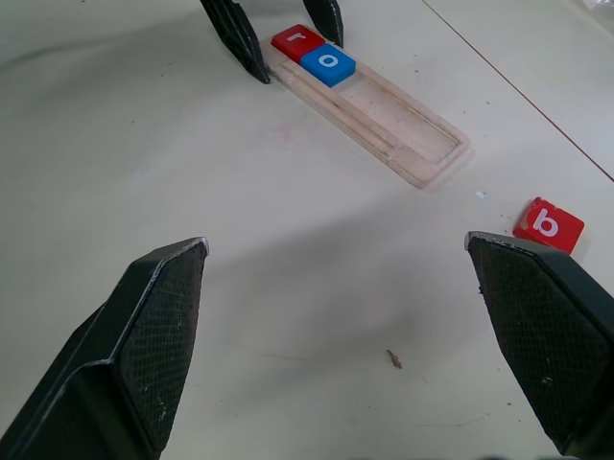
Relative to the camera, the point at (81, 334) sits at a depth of 0.06 meters.
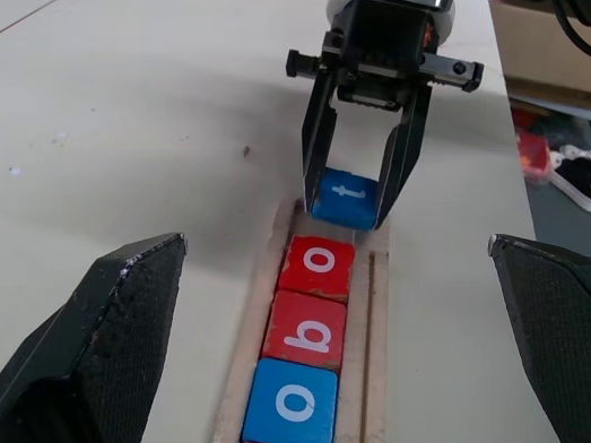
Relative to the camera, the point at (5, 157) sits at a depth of 0.22 meters.
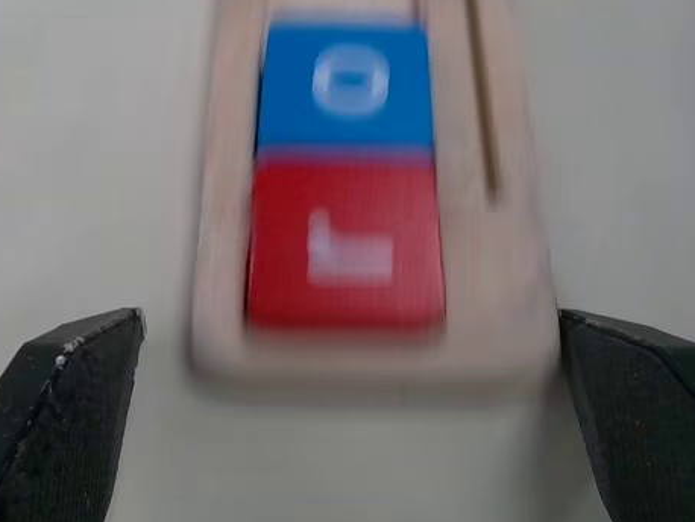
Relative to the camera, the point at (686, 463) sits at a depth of 0.07 meters.
